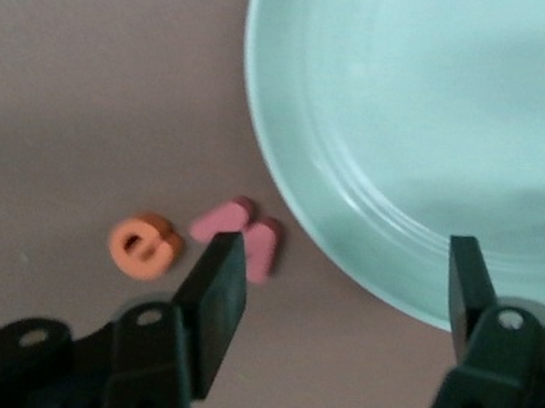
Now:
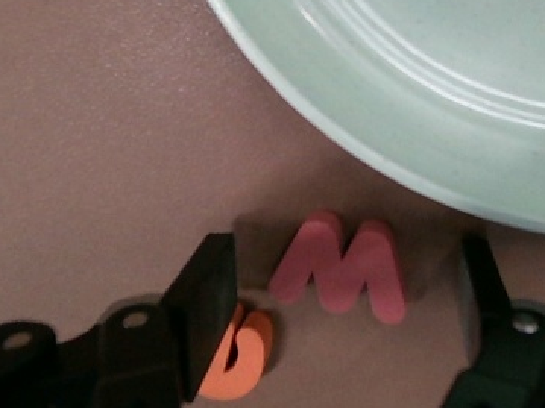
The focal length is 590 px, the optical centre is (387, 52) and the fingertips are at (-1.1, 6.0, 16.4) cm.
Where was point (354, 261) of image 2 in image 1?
[248, 236]
